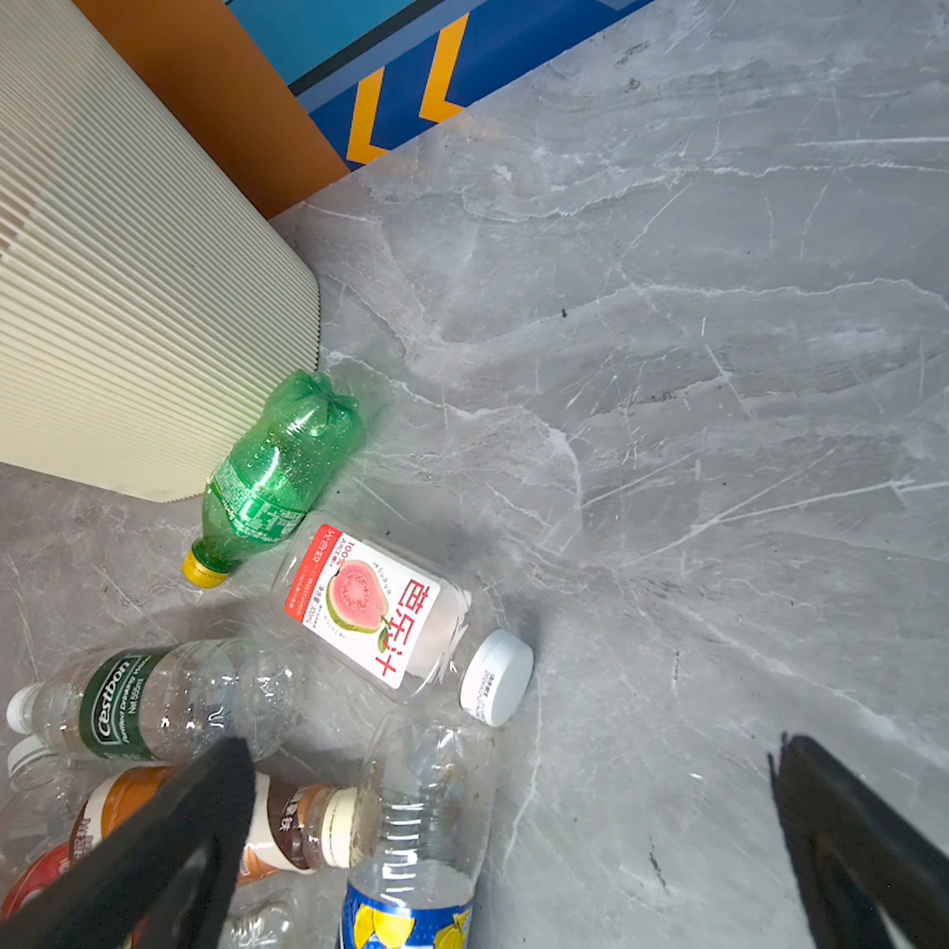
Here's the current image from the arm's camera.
Question: Suppose the green-labelled bottle at pixel [285, 459] stays put and the gripper edges right from the camera's view. Does the gap between them shrink?
(a) no
(b) yes
Answer: (a)

Question: To extend this photo's scene beyond the green-labelled bottle at pixel [285, 459], continuing away from the gripper, should I add canvas on the right or left edge?
(a) left
(b) right
Answer: (a)

Question: Is the left half of the image free of the part of the cream ribbed bin at pixel [42, 301]?
(a) no
(b) yes
Answer: (a)

Question: Would the part of the cream ribbed bin at pixel [42, 301] be in the half of this photo touching the neighbouring image if the neighbour went on the right?
(a) yes
(b) no
Answer: (b)

